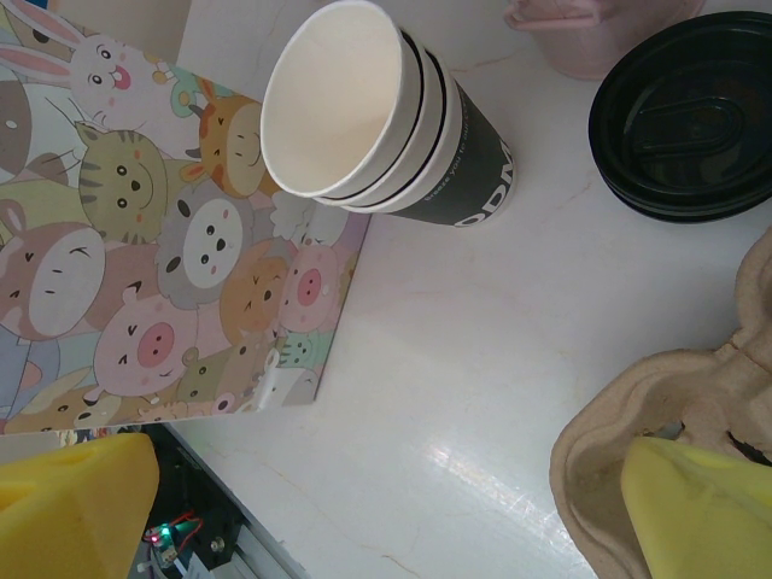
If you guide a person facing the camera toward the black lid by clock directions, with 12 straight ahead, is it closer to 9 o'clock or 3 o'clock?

9 o'clock

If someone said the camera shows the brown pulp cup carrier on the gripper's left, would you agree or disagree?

disagree

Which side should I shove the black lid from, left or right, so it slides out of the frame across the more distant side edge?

right

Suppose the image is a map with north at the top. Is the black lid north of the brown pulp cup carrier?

yes

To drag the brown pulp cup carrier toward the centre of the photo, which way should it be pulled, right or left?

left

